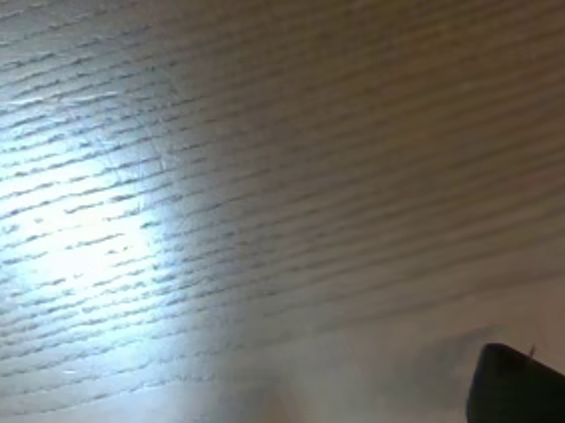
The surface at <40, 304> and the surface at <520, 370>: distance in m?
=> 0.143 metres
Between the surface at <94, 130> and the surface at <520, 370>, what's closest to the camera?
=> the surface at <520, 370>
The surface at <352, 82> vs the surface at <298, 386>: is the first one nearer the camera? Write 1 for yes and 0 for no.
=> 1
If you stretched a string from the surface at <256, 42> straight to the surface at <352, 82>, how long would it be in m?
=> 0.029 metres
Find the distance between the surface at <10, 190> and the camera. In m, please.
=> 0.170 metres
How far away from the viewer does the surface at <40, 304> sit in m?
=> 0.193 metres
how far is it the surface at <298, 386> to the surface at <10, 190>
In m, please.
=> 0.122 metres
